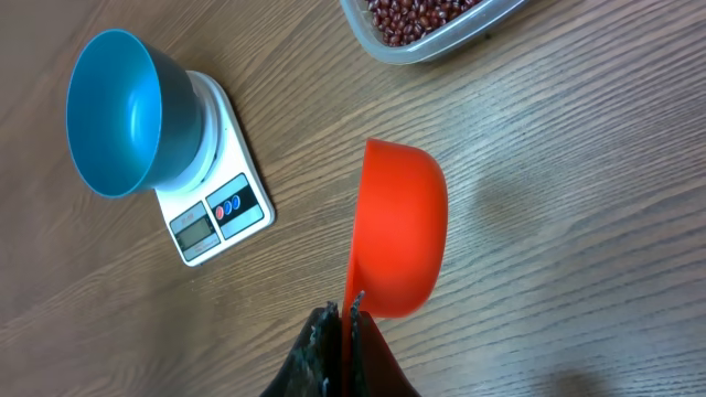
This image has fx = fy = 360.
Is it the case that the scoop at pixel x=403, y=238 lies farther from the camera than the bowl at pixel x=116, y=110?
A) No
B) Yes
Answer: A) No
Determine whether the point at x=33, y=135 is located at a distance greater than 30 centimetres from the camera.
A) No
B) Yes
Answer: B) Yes
